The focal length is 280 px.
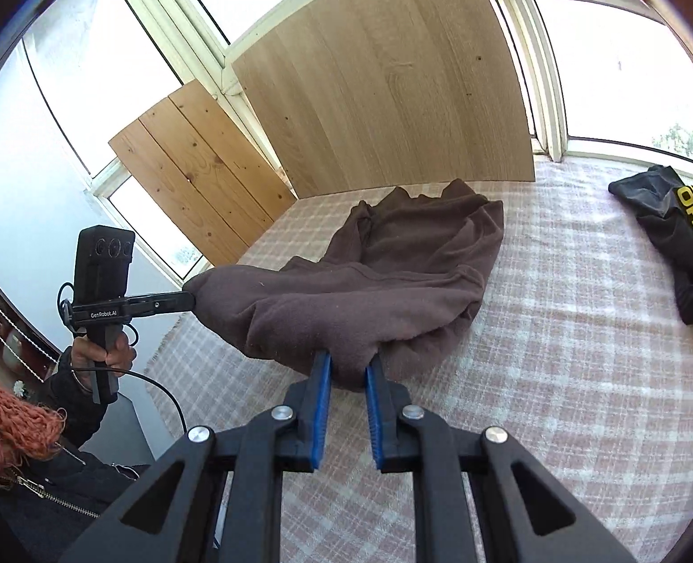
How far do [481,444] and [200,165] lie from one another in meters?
0.636

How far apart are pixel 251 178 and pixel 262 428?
607 mm

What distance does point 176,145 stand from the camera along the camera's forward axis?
456 millimetres

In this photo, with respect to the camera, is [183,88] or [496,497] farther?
[183,88]

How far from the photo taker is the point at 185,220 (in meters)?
0.496

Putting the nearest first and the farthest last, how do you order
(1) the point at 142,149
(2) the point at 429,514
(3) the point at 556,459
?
1. (2) the point at 429,514
2. (3) the point at 556,459
3. (1) the point at 142,149

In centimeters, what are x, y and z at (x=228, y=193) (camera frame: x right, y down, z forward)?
(-26.0, -19.4, 54.5)

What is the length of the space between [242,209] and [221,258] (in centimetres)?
11.9

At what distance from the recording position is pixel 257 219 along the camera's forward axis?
59.4 cm

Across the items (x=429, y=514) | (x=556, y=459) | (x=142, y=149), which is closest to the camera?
(x=429, y=514)

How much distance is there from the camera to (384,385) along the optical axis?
0.303 ft

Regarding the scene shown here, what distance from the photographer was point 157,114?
0.411m

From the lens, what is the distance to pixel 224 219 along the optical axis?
54.8 cm

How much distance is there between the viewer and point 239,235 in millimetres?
573

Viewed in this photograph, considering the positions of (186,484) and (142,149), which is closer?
(186,484)

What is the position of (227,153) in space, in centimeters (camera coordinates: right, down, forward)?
(-26.5, -28.8, 52.7)

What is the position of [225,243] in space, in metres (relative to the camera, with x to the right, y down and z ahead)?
(-0.263, -0.083, 0.556)

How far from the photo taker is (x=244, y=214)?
57.4 cm

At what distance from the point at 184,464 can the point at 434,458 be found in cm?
6.4

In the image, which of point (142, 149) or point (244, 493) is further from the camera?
point (142, 149)

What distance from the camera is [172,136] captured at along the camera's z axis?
446 mm

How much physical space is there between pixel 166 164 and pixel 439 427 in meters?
0.628
